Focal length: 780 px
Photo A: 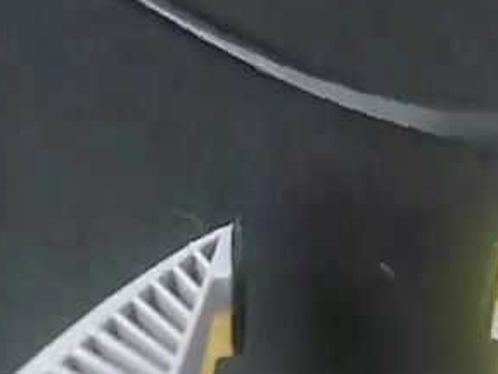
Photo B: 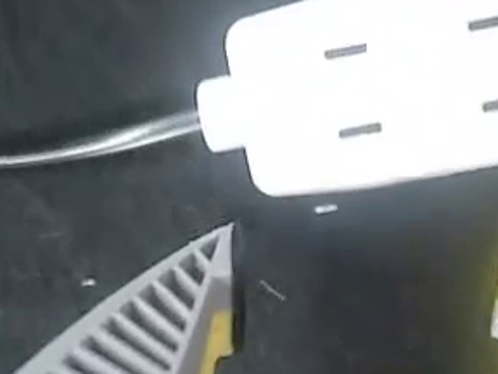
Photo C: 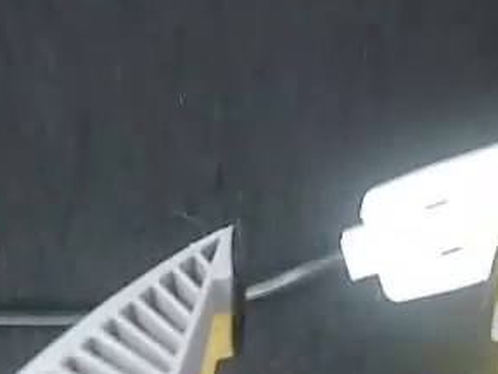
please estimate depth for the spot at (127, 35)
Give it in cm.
The range from the camera to the spot at (127, 35) is 21.5 cm.
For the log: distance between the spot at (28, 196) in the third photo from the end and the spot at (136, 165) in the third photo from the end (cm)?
As the crow flies, the spot at (28, 196) in the third photo from the end to the spot at (136, 165) in the third photo from the end is 2.1 cm.
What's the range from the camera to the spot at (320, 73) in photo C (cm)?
Along the camera's viewing axis, the spot at (320, 73) in photo C is 21.1 cm out.
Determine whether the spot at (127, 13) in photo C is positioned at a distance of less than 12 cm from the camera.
No
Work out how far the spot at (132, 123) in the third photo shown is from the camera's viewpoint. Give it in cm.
In camera coordinates, the spot at (132, 123) in the third photo shown has a depth of 21.3 cm.
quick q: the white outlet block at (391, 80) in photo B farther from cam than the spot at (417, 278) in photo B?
No
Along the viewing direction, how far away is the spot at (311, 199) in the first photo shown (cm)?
The spot at (311, 199) in the first photo shown has a depth from the camera of 13.7 cm.
